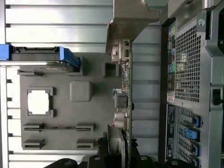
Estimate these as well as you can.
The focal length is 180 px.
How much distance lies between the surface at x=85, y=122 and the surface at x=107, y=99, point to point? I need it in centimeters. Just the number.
6.9
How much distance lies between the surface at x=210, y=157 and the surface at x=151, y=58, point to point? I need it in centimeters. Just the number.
22.4
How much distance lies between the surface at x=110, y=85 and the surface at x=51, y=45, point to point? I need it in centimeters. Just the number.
15.5
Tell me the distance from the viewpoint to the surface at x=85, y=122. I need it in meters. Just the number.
0.373
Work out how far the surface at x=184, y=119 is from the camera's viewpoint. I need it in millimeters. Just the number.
328
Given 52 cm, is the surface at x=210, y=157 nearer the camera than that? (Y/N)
Y.
